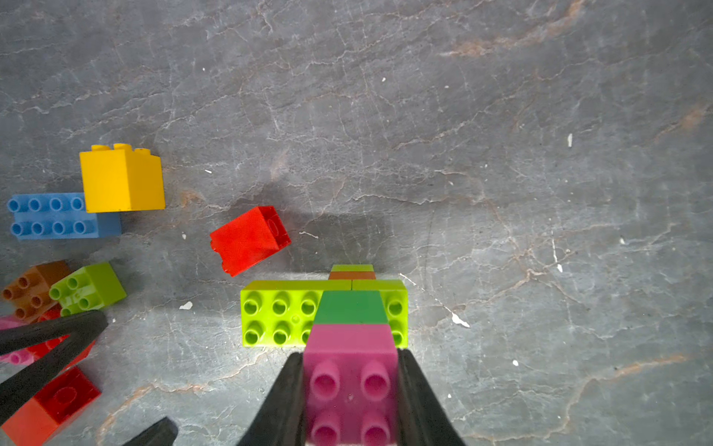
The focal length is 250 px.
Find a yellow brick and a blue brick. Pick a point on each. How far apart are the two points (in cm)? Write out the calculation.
Yellow brick: pixel (122, 177), depth ≈ 16.7 cm
Blue brick: pixel (63, 220), depth ≈ 18.1 cm
Difference across the image ≈ 6.2 cm
Depth difference = 18.1 − 16.7 = 1.4 cm
Straight-line distance = √(difference across the image² + depth difference²) = √(6.2² + 1.4²) = 6.4 cm
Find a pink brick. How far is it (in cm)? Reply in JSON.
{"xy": [350, 354], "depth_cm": 8.2}
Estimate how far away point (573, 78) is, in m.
0.181
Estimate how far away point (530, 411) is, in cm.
20.1
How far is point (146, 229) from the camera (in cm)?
20.2
